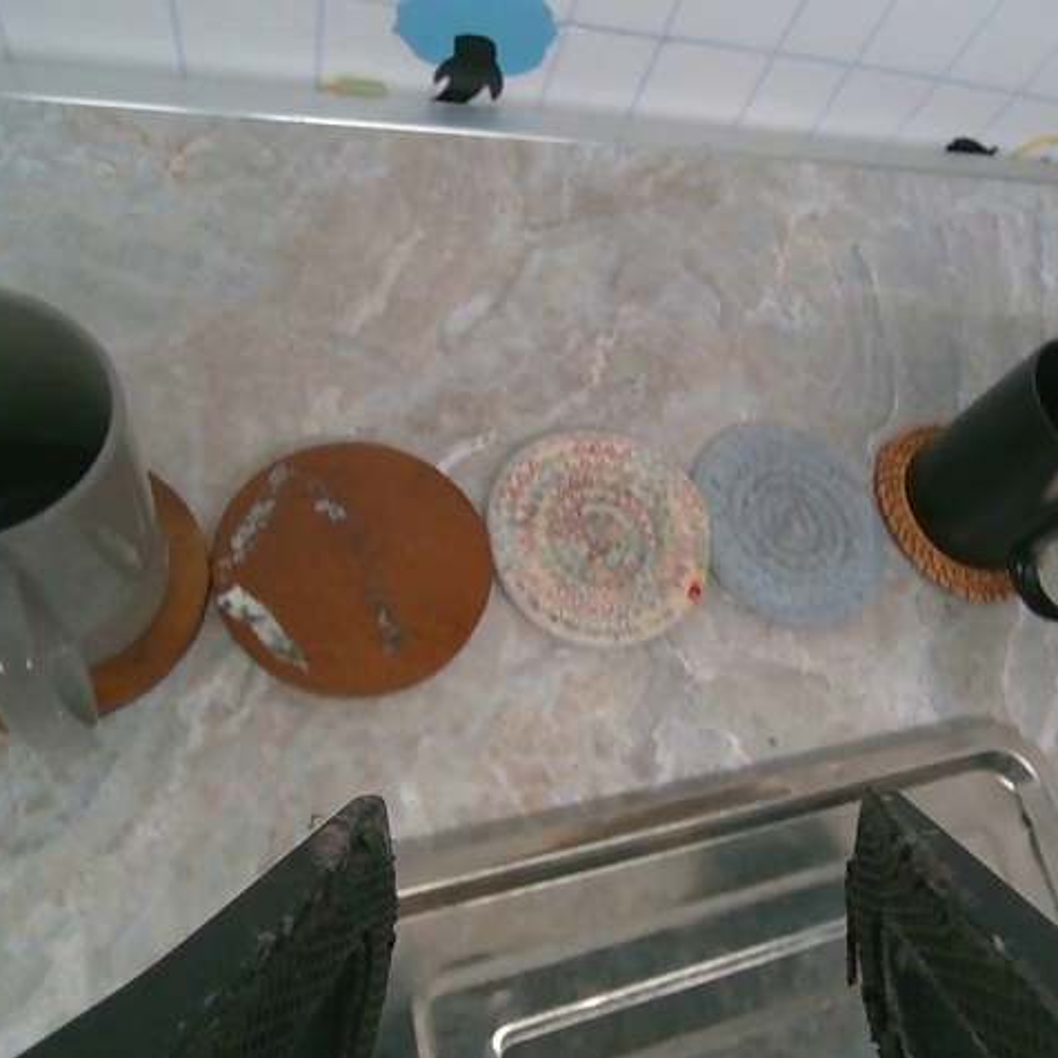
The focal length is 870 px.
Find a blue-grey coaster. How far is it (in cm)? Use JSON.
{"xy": [787, 521], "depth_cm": 43.2}
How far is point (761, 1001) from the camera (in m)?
0.338
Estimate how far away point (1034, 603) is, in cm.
42.9
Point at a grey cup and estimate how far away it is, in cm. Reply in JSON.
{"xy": [1, 501], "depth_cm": 30.8}
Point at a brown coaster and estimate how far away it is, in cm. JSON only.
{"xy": [354, 567], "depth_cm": 35.0}
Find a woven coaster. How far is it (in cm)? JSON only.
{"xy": [599, 534], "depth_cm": 39.6}
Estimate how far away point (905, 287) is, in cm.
54.4
